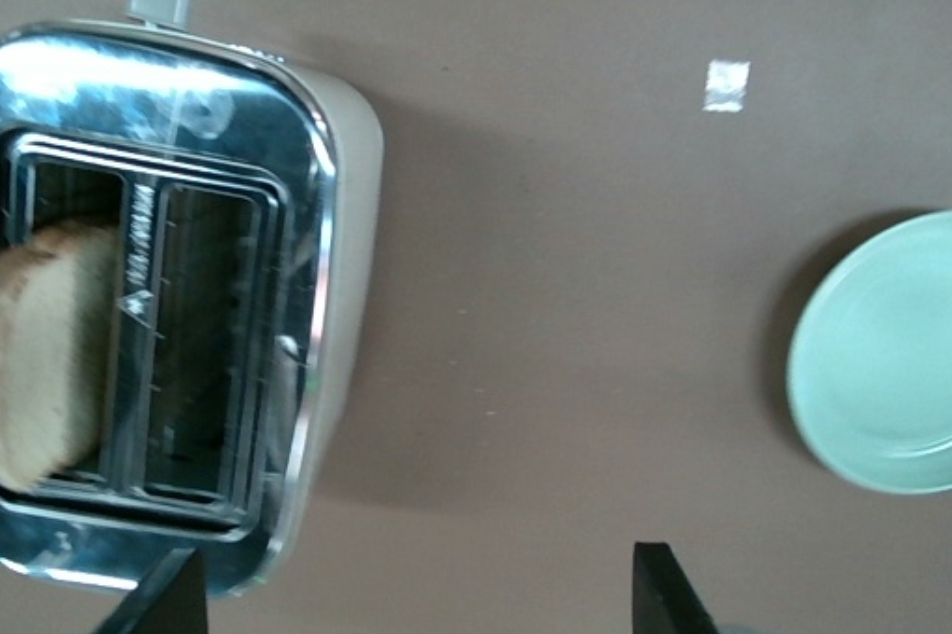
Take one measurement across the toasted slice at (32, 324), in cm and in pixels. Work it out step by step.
Real span ≈ 10.2 cm
Edge pixels: (17, 489), (41, 229)
Span in the image = √((41 - 17)² + (489 - 229)²) = 261 px
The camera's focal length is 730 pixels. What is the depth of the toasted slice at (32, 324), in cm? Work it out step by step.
Depth = focal length × real span / span in the image = 730 × 10.2 / 261 = 28.5 cm
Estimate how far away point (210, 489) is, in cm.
32.1
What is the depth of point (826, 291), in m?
0.470
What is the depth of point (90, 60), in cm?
26.8
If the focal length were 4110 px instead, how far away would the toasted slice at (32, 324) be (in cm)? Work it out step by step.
Depth = focal length × real span / span in the image = 4110 × 10.2 / 261 = 160.6 cm
